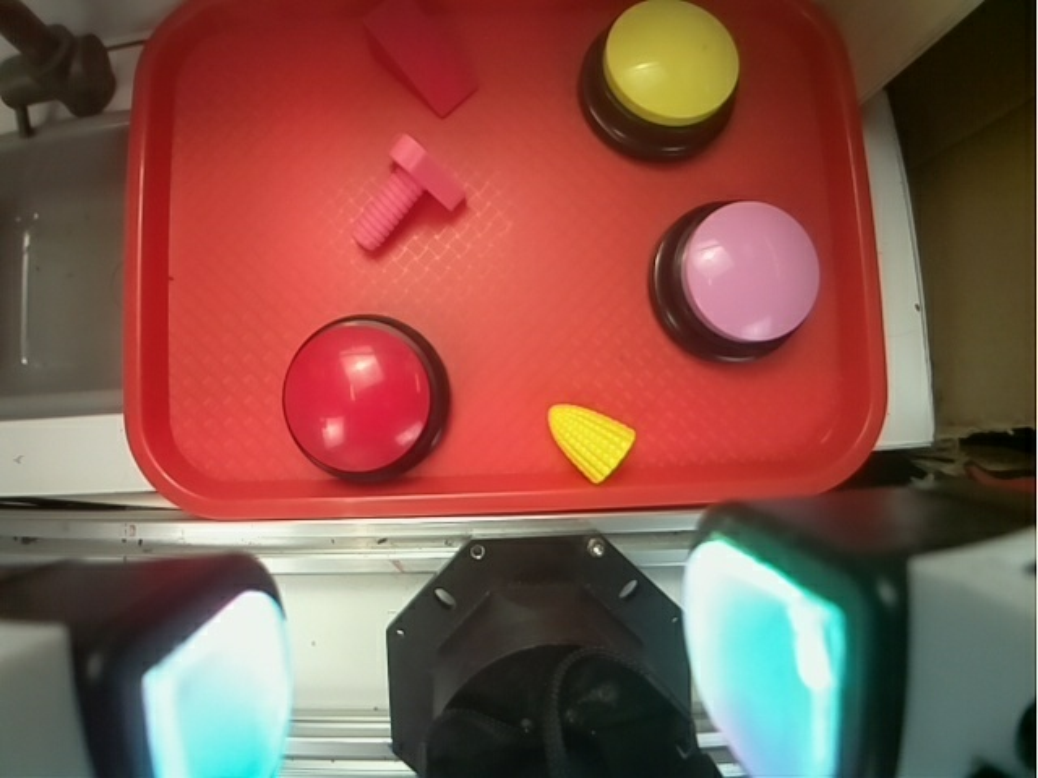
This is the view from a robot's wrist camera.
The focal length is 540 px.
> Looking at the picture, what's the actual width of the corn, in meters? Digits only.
0.029
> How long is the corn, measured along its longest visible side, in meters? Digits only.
0.045
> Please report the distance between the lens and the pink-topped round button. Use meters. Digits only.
0.268
